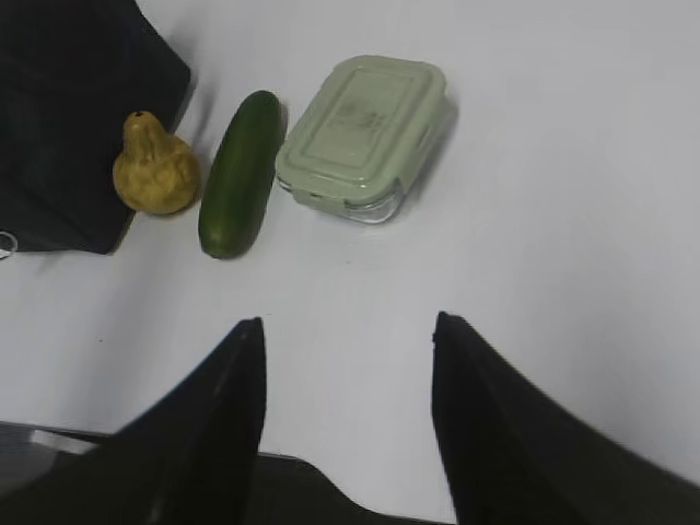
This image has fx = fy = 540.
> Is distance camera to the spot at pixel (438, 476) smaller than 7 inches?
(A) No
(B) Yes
(A)
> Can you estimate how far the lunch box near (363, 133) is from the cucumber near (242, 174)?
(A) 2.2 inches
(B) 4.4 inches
(B)
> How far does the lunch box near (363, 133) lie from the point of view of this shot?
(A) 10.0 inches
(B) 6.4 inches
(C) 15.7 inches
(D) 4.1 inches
(C)
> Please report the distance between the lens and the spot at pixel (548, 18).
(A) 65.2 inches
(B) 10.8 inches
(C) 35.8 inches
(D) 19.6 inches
(D)
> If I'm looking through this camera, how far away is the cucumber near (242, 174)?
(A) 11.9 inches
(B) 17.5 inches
(B)
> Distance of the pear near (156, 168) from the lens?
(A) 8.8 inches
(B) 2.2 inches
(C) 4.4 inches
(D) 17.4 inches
(D)
